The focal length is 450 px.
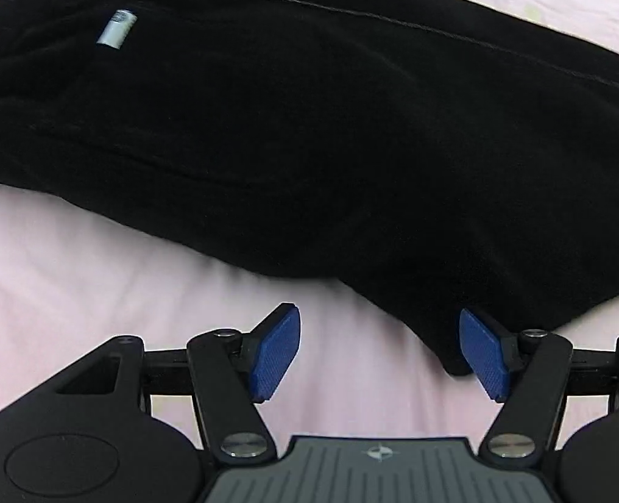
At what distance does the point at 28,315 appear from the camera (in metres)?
0.21

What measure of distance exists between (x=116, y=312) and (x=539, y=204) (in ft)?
0.89

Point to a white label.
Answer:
(116, 30)

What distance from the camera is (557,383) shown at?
0.247 ft

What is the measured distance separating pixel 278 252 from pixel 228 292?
0.04 metres

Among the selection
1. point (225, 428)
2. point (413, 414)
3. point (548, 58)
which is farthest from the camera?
point (548, 58)

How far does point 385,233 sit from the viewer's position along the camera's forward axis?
0.837ft

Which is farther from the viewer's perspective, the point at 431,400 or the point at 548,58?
the point at 548,58

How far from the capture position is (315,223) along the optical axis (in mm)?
252

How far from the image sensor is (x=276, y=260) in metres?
0.25

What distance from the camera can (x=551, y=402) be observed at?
0.07 m

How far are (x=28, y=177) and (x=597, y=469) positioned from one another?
0.30m

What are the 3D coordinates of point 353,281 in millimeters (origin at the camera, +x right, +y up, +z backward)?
(24, -17, -251)

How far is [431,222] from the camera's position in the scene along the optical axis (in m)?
0.26

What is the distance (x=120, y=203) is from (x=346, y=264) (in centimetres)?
13.5

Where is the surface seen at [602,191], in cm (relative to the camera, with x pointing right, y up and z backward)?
(22.3, 4.3, -28.9)

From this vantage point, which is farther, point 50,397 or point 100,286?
point 100,286

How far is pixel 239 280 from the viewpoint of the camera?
0.24 metres
